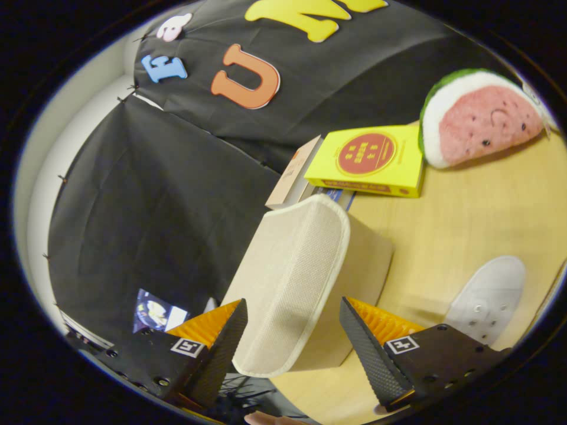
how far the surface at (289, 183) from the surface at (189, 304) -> 0.944 metres
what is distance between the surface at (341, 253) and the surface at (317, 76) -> 0.558 metres
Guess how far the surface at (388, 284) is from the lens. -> 0.239 metres
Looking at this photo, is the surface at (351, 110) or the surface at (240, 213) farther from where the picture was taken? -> The surface at (240, 213)
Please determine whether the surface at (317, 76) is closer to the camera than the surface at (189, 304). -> Yes
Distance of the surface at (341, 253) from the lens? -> 0.199 metres
